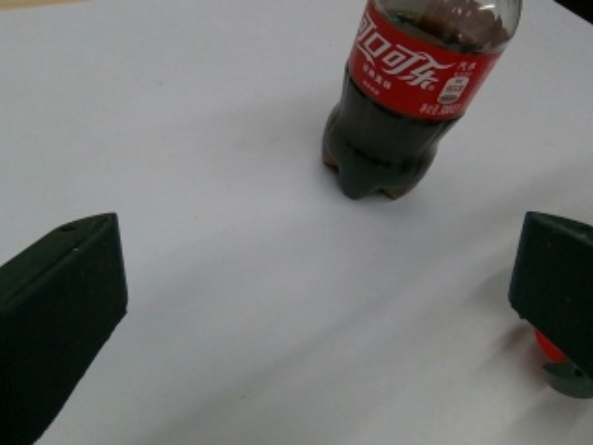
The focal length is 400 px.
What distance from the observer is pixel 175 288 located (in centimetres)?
18.2

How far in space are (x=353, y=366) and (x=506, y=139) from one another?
21.5cm

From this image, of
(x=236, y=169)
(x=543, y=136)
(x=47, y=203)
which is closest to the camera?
(x=47, y=203)

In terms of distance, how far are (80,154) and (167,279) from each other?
0.09 m

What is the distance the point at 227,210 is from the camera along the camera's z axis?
0.21m

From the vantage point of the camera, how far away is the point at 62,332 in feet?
0.23

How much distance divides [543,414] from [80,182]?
24.7cm

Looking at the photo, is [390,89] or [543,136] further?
[543,136]

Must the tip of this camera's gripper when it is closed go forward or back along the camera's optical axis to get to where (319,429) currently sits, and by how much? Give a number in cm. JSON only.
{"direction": "forward", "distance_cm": 4.6}

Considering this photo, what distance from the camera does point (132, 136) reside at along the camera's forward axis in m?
0.23

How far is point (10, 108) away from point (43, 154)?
43mm

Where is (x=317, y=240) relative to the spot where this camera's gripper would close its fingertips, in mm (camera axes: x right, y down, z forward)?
(3, 2, 98)

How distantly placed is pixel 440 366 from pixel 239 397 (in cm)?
9.1

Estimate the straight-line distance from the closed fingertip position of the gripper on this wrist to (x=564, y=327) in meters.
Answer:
0.06

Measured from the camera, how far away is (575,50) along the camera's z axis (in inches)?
15.87

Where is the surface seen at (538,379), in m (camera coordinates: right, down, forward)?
(0.114, 0.074, 0.189)

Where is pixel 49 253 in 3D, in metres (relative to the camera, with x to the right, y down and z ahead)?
(-0.046, 0.006, 0.073)

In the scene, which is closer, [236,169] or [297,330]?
[297,330]

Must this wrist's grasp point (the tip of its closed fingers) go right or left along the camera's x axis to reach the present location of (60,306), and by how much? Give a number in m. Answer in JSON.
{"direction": "left", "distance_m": 0.050}

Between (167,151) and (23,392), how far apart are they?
182 mm

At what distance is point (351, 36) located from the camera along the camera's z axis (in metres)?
0.34

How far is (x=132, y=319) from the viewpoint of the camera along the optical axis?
17.0 centimetres

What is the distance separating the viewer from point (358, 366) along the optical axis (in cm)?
17.7

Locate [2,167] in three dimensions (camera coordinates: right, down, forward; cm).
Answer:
(-15.0, -2.8, 20.2)

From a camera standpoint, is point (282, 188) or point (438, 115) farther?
point (282, 188)

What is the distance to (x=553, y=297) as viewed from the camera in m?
0.09

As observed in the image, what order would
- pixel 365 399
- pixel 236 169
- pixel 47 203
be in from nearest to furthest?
pixel 365 399 → pixel 47 203 → pixel 236 169
